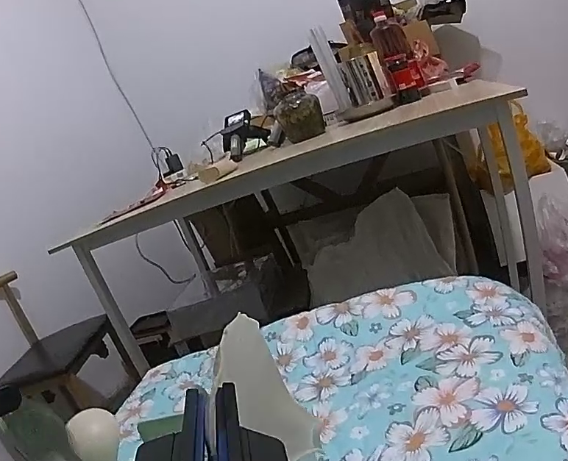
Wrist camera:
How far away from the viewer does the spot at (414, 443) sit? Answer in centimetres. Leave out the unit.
35.9
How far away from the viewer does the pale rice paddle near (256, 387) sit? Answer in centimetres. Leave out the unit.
13.8
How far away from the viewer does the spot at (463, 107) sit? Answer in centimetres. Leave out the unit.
75.8
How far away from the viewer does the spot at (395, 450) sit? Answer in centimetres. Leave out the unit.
36.2
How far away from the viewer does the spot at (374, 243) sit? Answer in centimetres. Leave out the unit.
140.5
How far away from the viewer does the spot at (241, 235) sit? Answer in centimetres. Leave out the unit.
185.6
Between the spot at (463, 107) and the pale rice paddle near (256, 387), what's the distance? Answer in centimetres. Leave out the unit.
75.8
